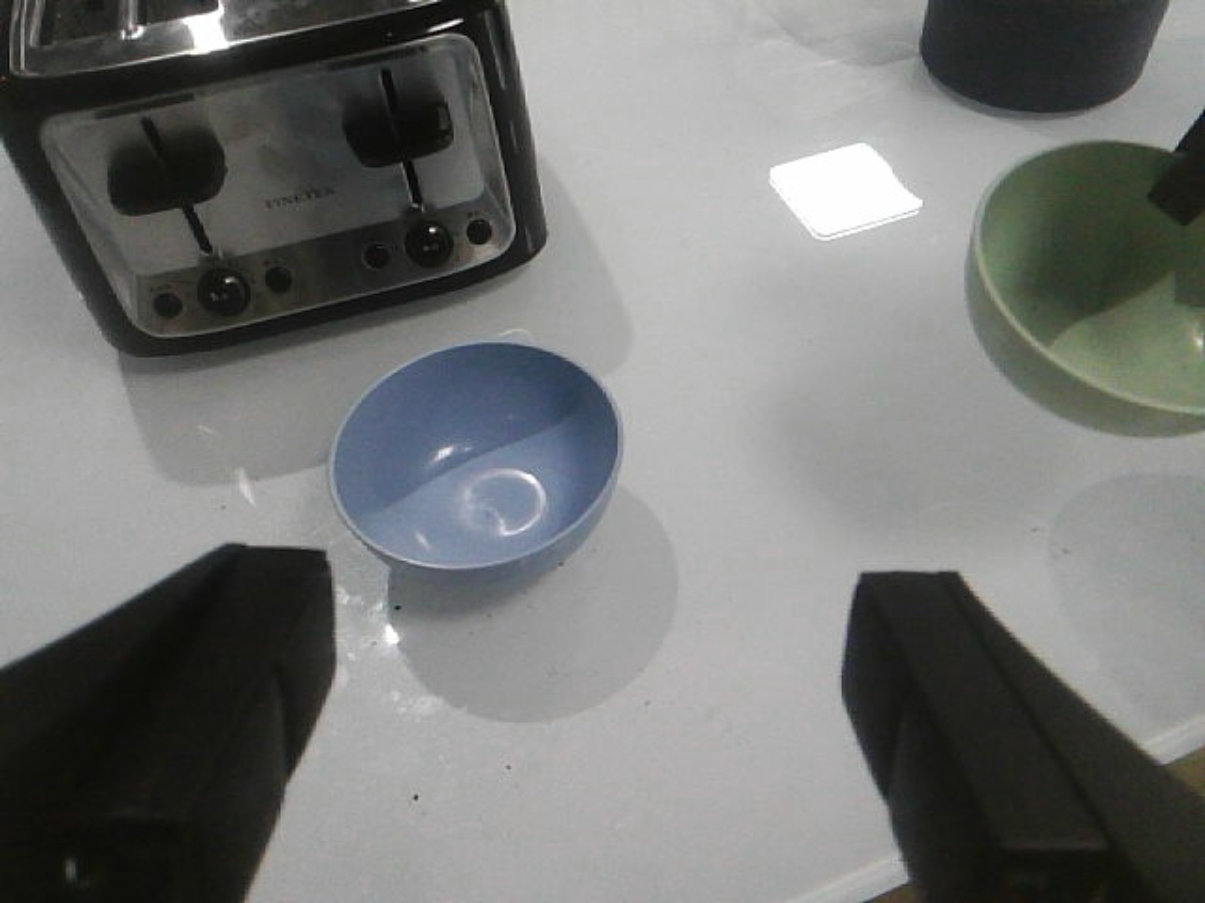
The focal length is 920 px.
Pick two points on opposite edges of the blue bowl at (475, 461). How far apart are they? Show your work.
Physical size ≈ 13.3 cm
Edges: (332, 457), (620, 457)
Size in pixels = 620 - 332 = 288 px
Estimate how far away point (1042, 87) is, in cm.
65.6
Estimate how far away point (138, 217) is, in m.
0.472
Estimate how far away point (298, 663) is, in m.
0.097
